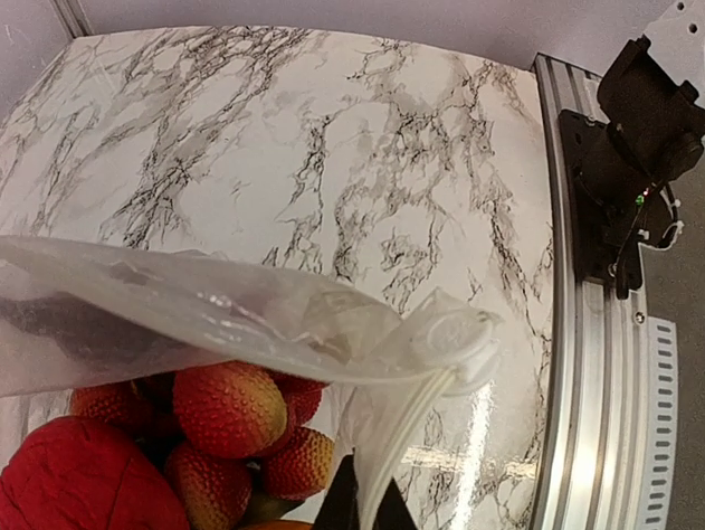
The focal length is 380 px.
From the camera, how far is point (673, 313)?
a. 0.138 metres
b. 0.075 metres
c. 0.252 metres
c.

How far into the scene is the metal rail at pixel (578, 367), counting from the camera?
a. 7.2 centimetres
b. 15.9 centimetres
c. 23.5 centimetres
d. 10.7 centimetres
c.

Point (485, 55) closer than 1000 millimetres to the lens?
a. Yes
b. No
a.

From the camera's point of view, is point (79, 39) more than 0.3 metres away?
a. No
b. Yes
b.

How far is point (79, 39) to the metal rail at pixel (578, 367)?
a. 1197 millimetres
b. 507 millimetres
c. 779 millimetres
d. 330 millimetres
c.

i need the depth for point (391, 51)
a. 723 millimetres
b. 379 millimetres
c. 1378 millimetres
b.

